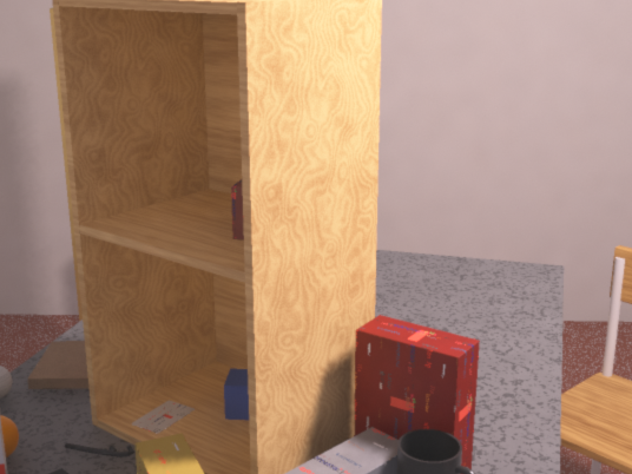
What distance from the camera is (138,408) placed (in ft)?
4.374

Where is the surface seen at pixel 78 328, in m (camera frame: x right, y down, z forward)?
(-0.460, 0.177, 1.660)

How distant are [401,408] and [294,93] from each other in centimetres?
44.0

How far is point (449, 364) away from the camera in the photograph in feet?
3.537

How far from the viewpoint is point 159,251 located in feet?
3.643

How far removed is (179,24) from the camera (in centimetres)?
128.4

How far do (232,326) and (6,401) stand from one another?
0.382 m

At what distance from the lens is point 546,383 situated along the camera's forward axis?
1.436 m

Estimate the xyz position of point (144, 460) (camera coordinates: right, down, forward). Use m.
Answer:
(-0.216, 0.281, 1.078)

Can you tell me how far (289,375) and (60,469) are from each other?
34.3 centimetres

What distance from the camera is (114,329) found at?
1.296 meters

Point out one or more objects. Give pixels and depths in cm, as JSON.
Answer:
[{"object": "card", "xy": [163, 416], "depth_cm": 130.7}]

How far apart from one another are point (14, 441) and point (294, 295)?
0.469 m

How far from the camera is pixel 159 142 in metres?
1.296

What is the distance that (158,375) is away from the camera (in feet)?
4.550
